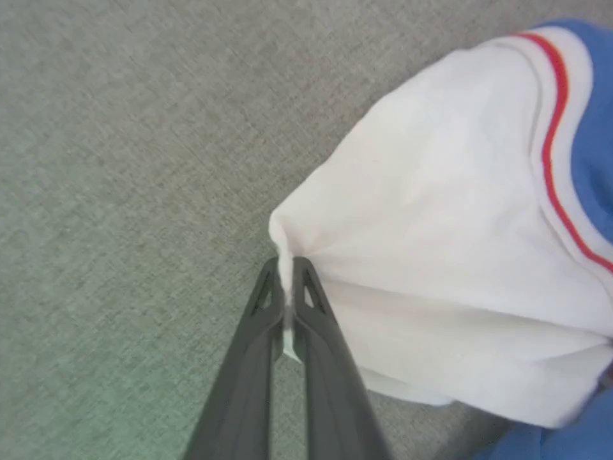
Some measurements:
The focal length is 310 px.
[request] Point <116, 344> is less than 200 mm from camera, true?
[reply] yes
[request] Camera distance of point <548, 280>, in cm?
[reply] 11.9 cm
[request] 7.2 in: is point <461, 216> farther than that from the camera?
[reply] no
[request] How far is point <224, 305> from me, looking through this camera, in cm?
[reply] 9.1 cm
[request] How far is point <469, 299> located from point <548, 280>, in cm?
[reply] 3.6 cm
